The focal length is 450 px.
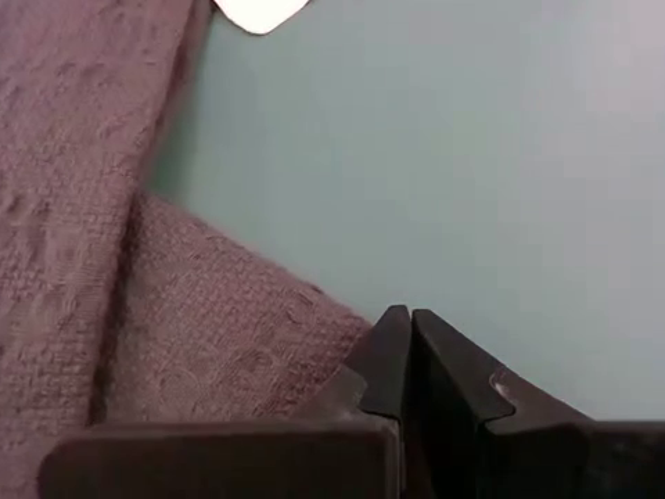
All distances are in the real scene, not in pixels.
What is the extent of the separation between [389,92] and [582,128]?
59 mm

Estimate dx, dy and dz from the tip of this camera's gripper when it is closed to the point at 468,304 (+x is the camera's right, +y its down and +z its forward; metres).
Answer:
(0.015, -0.007, 0.001)

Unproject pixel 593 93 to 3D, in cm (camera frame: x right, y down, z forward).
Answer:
(8.2, -4.9, 13.4)

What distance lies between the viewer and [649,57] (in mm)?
144

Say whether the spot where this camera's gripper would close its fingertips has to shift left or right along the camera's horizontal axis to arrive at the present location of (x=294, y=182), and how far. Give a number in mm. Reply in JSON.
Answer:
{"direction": "left", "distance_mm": 29}

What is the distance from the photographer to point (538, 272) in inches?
4.44

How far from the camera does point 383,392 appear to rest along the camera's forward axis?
6.5 cm

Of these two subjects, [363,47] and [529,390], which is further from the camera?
[363,47]

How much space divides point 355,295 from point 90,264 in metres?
0.06

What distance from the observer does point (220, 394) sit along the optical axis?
0.10 m

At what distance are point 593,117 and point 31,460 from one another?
0.17 m

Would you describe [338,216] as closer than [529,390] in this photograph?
No

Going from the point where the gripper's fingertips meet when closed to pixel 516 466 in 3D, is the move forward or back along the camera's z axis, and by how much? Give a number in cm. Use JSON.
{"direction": "back", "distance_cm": 6.1}

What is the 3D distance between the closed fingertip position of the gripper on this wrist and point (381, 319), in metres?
0.01

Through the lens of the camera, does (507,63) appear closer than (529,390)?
No

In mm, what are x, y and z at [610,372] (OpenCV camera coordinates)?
(70, 31, 106)

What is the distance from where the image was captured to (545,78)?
134 millimetres

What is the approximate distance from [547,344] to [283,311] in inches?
2.58

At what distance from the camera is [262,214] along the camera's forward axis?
11.3 centimetres

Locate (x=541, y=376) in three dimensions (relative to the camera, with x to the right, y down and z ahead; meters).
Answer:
(0.051, 0.031, 0.105)

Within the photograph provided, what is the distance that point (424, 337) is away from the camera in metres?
0.09

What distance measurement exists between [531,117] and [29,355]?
0.14m

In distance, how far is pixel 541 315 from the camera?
0.11 meters

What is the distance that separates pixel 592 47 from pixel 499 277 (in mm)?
92

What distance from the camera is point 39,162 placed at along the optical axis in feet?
0.37
